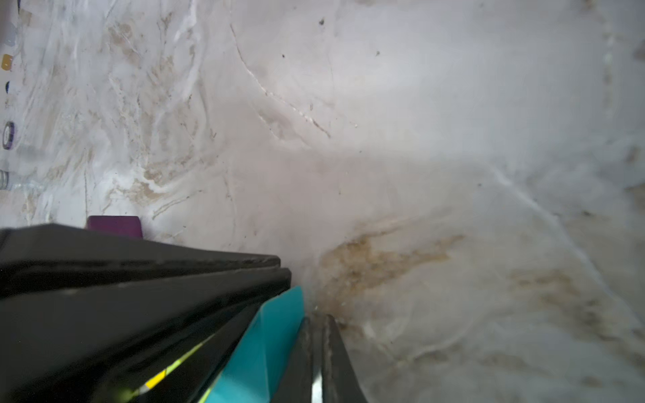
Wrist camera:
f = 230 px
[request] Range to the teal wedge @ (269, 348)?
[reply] 0.079 m
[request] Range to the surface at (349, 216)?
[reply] 0.096 m
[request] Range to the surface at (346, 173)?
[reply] 0.098 m
